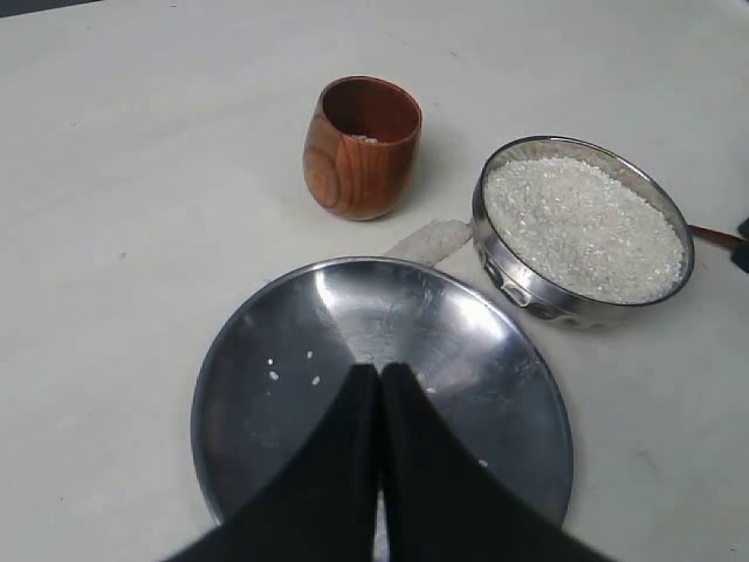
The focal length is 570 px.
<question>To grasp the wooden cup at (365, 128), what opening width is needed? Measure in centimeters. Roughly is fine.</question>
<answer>7 centimeters</answer>
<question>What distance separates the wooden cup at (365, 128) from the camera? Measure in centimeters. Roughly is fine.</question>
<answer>41 centimeters</answer>
